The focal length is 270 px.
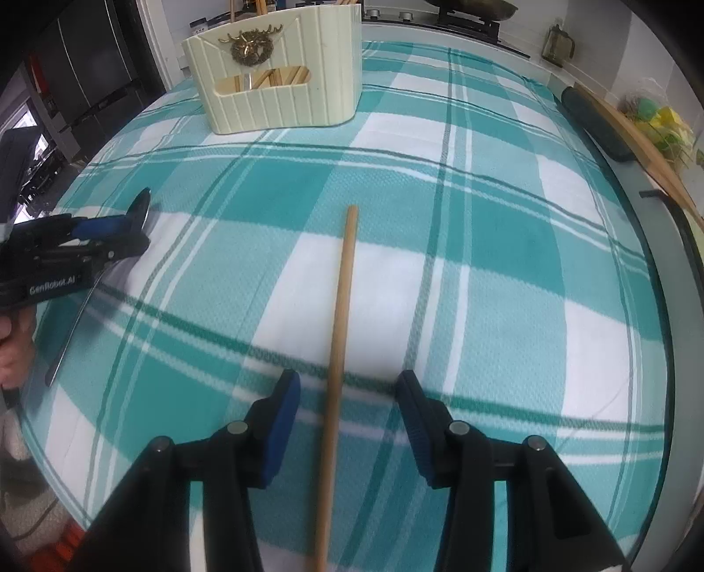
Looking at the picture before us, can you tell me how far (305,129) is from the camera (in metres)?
0.213

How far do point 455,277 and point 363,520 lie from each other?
13.4 centimetres

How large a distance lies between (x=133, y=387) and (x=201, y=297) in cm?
7.3

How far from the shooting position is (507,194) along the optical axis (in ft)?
0.559

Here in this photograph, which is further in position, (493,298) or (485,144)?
(485,144)

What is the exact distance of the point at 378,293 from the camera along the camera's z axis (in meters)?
0.140

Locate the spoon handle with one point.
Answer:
(71,334)

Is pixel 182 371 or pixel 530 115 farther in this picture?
pixel 530 115

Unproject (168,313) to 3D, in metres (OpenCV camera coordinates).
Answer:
(-0.109, 0.005, 0.139)

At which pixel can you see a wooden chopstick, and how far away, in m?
[341,317], 0.134 m

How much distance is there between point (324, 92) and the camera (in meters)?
0.178

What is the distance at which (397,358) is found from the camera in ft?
0.412

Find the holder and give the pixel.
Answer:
[275, 66]

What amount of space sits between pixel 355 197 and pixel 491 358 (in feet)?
0.422

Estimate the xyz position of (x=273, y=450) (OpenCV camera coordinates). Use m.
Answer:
(-0.023, 0.046, 0.074)

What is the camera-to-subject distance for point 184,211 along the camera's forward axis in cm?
17.4

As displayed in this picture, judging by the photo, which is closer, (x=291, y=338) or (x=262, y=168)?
(x=291, y=338)

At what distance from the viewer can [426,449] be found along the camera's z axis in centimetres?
7.4

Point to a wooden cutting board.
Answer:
[641, 149]

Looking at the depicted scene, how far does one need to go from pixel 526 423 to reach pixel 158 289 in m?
0.230

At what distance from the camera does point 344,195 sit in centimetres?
17.0
